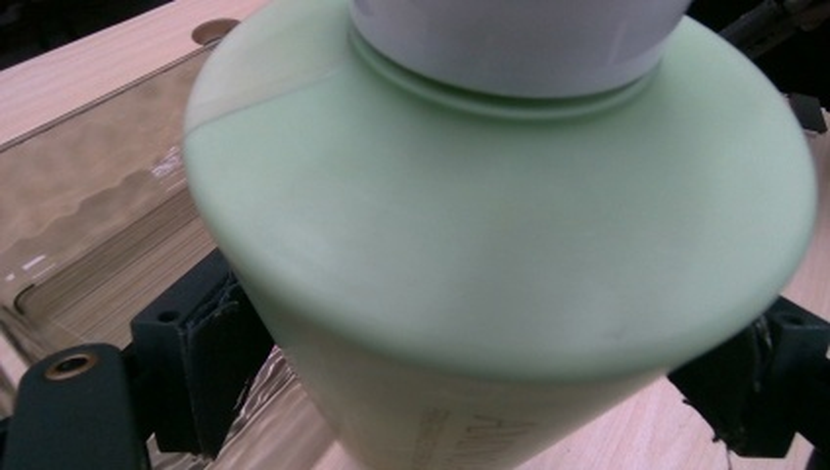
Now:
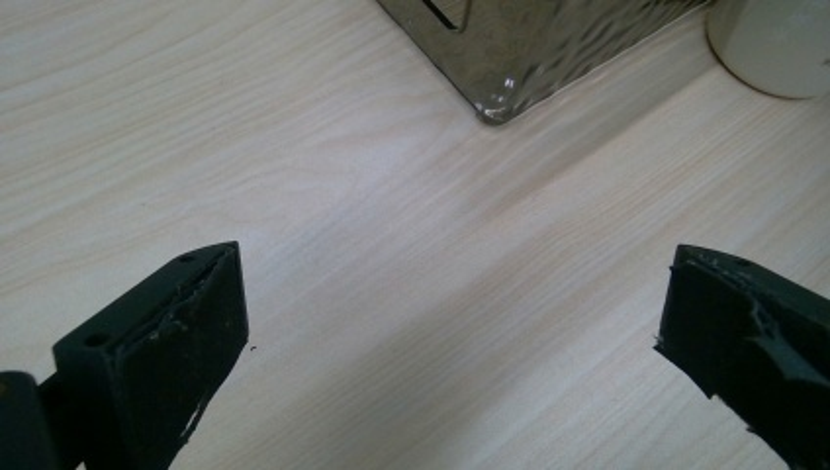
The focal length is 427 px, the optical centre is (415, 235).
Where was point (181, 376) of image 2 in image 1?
on the gripper
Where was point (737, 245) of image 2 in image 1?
out of view
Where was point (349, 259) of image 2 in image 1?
out of view
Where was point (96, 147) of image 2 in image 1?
out of view
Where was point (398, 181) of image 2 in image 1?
out of view
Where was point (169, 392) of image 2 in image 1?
on the gripper
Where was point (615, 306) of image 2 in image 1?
out of view
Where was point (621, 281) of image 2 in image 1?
out of view
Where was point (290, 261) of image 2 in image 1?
out of view
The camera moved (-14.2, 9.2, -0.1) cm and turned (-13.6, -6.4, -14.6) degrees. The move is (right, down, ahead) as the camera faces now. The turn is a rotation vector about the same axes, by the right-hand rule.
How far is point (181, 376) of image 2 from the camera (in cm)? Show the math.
In image 1: it moves with the camera, so can't triangulate
Depth ≈ 6.8 cm
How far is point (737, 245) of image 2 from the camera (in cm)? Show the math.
In image 1: out of view, so can't triangulate
Depth ≈ 19.9 cm
